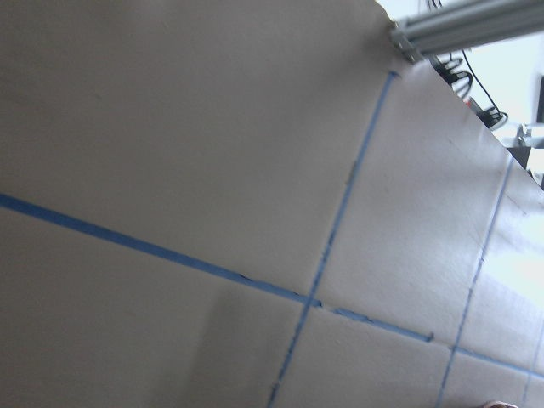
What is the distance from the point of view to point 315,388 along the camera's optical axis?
51.3 cm

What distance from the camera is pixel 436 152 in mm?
631

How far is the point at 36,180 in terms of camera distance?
0.316m

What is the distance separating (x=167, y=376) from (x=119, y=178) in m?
0.201

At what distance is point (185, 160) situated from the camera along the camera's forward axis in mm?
388

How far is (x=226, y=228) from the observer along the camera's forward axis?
419mm

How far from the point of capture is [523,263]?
84.7 centimetres

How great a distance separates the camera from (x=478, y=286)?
2.439 ft

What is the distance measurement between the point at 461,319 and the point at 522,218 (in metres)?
0.278

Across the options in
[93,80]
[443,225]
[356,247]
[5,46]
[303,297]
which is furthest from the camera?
[443,225]

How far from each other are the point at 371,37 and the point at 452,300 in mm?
461

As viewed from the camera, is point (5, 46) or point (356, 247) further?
point (356, 247)

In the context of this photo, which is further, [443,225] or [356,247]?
[443,225]

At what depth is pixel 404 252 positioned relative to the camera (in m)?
0.602

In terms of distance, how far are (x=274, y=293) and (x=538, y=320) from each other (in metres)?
0.794

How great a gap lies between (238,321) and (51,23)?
0.330 metres

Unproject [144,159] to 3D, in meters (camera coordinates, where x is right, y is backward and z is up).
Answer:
(-0.118, -0.364, 0.043)

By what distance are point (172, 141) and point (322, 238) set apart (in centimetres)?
22.6

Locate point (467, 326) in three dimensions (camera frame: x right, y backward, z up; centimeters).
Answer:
(35.9, -72.7, -22.2)

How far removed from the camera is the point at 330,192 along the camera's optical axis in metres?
0.503

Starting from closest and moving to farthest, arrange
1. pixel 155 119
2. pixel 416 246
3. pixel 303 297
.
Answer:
pixel 155 119, pixel 303 297, pixel 416 246

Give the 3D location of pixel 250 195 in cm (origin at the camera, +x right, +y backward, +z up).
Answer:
(-2.4, -43.4, 1.2)

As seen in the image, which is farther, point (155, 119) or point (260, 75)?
point (260, 75)
